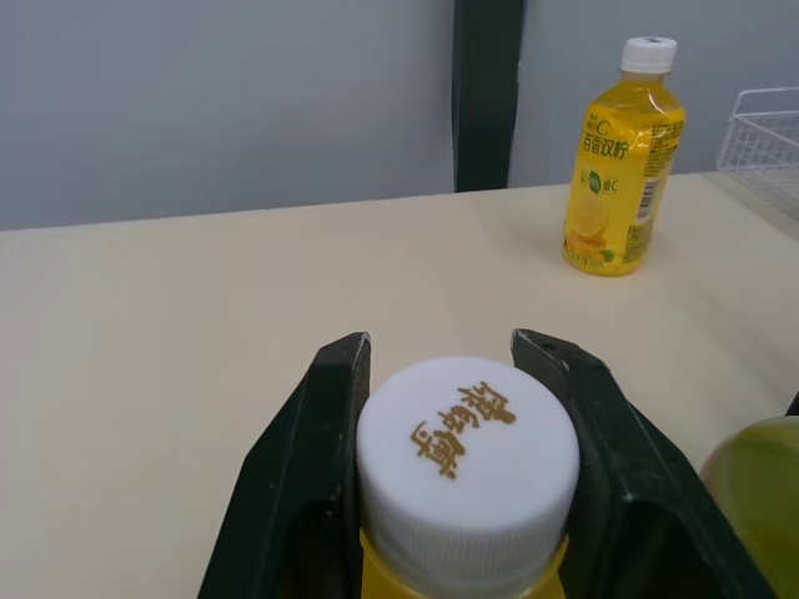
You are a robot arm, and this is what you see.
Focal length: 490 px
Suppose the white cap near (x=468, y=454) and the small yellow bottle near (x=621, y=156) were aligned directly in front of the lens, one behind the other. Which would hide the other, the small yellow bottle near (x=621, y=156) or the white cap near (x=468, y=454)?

The white cap

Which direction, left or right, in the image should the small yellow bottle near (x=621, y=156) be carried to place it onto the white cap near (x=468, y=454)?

Left

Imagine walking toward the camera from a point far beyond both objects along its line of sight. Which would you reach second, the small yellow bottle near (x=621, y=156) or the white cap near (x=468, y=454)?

The white cap

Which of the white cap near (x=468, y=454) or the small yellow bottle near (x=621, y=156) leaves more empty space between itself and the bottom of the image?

The small yellow bottle

